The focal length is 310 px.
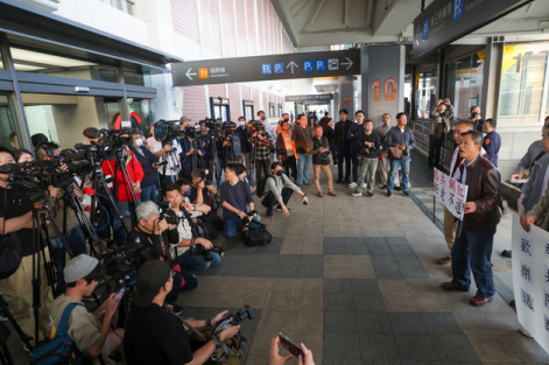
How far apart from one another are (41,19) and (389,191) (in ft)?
23.9

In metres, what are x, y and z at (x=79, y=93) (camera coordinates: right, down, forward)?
(-3.41, -1.56, 5.77)

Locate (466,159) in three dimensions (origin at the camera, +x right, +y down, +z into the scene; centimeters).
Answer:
(219, -26, 346)

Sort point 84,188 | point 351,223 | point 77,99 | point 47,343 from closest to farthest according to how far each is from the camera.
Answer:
point 47,343
point 84,188
point 351,223
point 77,99

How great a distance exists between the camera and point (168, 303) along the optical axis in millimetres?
3769

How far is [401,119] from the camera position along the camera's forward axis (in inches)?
295

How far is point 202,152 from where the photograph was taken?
7.49m

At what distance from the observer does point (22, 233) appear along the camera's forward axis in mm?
3216

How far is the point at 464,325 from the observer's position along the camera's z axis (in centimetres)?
311

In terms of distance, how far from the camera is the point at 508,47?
8263 mm

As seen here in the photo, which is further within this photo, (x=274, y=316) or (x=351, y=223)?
(x=351, y=223)

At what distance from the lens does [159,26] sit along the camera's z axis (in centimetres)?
803

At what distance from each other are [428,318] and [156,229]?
10.1ft

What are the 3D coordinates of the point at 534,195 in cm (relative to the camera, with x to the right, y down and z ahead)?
(286, 14, 330)

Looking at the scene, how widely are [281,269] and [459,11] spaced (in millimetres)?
4187

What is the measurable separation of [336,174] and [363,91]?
10.1ft

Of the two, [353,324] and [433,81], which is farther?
[433,81]

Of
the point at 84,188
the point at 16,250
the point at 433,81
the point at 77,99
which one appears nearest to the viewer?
the point at 16,250

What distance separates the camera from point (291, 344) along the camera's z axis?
1.47m

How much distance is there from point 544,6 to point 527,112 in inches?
111

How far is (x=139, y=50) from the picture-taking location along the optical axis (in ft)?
22.5

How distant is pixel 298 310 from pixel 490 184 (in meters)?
2.50

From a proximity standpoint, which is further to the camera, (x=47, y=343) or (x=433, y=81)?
(x=433, y=81)
